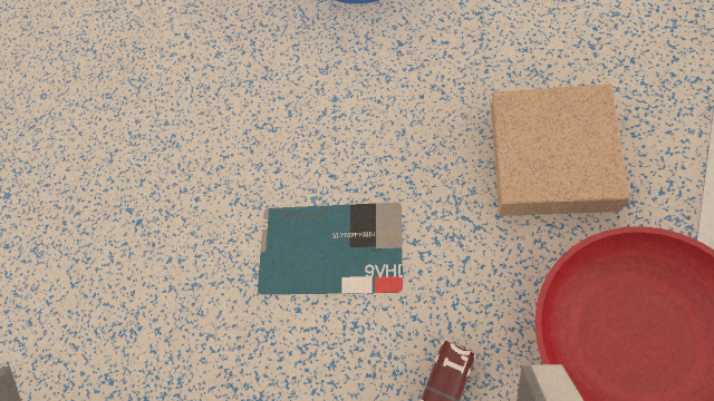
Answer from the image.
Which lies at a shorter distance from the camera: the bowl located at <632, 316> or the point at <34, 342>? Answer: the bowl located at <632, 316>
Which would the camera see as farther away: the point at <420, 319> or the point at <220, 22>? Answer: the point at <220, 22>
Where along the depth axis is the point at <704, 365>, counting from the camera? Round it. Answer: about 25 centimeters
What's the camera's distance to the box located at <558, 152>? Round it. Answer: about 29 centimeters
